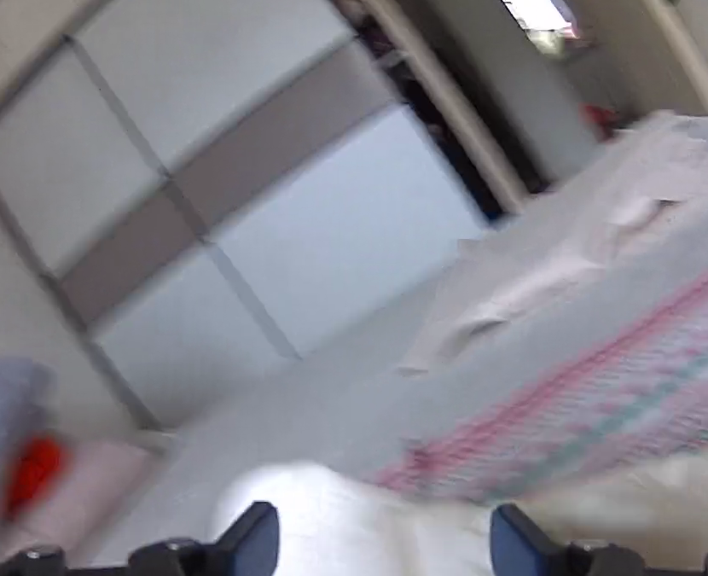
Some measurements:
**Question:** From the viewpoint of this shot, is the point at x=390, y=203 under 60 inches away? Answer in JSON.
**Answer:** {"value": false}

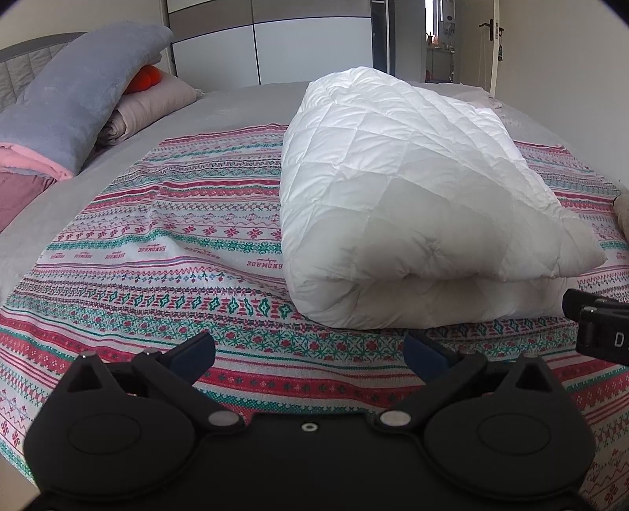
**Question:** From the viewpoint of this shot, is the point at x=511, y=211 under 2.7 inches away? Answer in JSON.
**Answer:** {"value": false}

